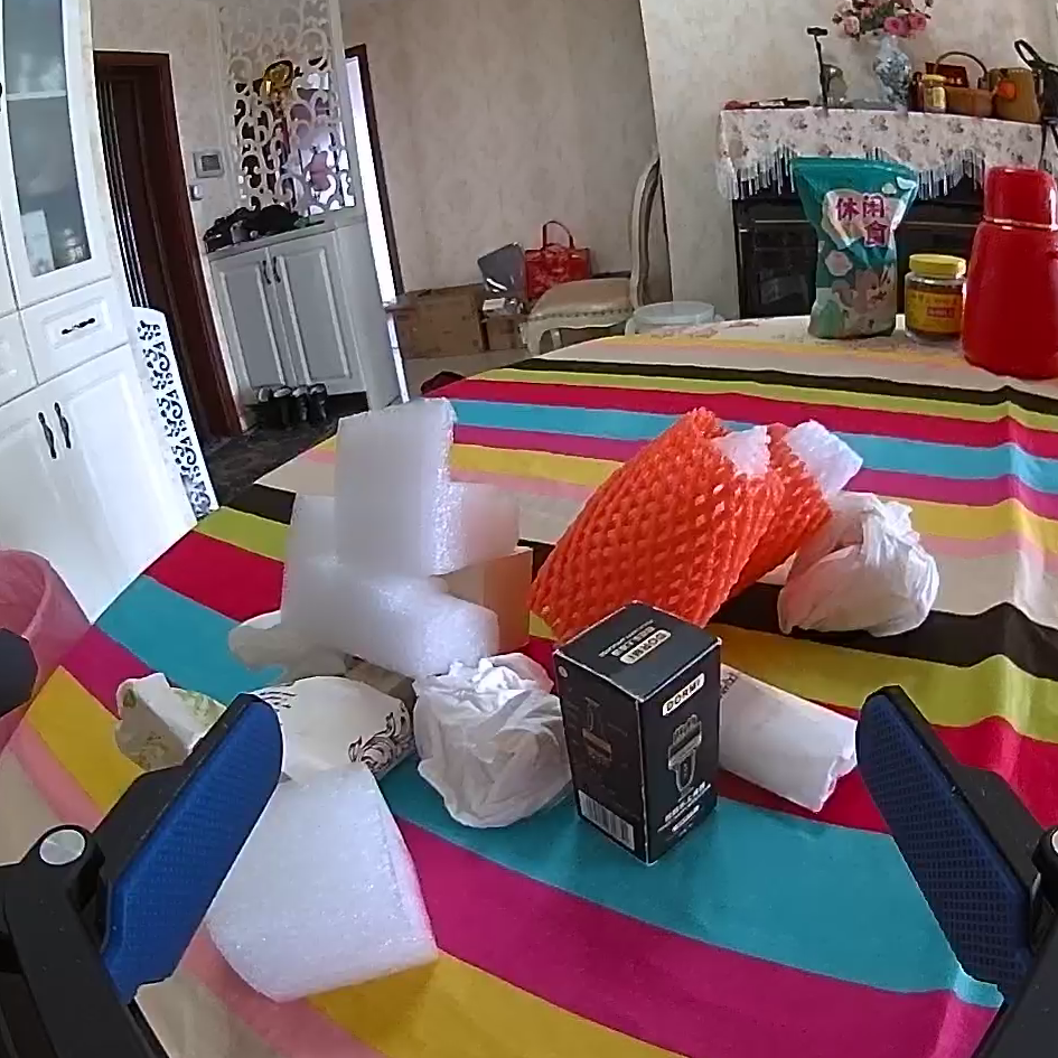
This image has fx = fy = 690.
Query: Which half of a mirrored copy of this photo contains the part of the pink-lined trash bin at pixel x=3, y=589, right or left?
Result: right
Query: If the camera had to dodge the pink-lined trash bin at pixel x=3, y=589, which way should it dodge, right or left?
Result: right
